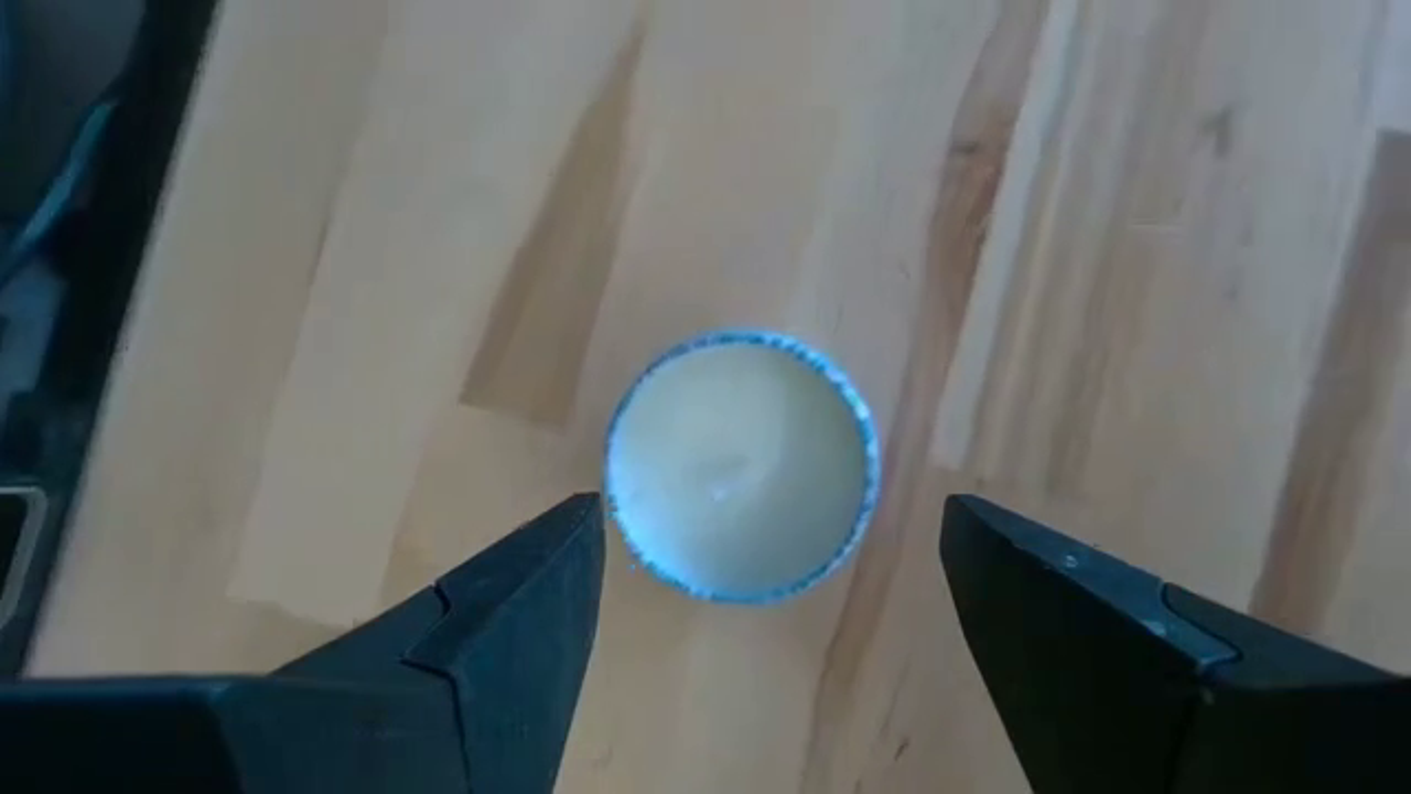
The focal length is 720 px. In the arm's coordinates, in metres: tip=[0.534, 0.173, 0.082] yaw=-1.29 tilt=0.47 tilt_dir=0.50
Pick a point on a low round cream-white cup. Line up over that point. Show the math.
Low round cream-white cup: at (741, 468)
Going straight down, the gripper lands at: (794, 504)
Gap right in the image ~ -0.012 m
Gap up in the image ~ 0.008 m
Image right, in the arm's axes = (cos(yaw), sin(yaw)) = (cos(-1.29), sin(-1.29)) = (0.277, -0.961)
Image up, in the arm's axes = (-sin(yaw), cos(yaw)) = (0.961, 0.277)
Move = gap right * image right + gap up * image up = -0.012 * (0.277, -0.961) + 0.008 * (0.961, 0.277) = (0.004, 0.014) m
Goal = tip + move = (0.534, 0.173) + (0.004, 0.014) = (0.538, 0.187) m
Distance to move = sqrt(0.004**2 + 0.014**2) = 0.015 m
Lined up to begin with (within 0.02 m)? 0.015 < 0.02, so yes
